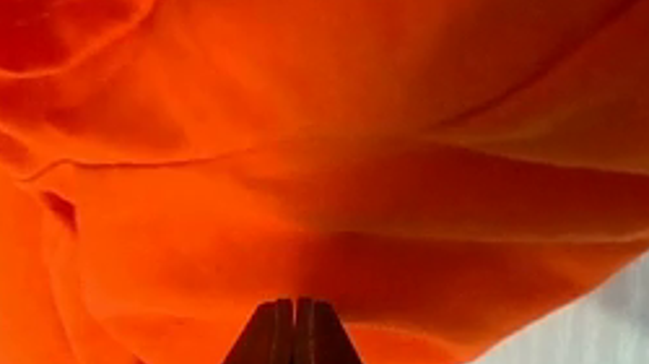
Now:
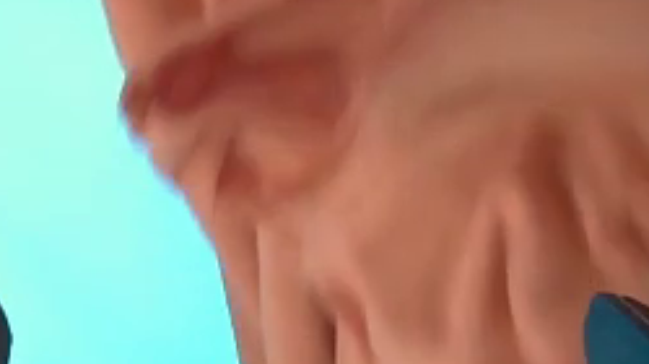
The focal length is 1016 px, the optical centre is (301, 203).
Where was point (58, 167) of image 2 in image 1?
out of view
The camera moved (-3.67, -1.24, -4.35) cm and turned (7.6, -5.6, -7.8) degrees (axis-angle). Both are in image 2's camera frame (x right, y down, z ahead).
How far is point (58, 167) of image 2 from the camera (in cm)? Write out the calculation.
Match in image 1: out of view, so can't triangulate
Estimated depth ≈ 43.4 cm
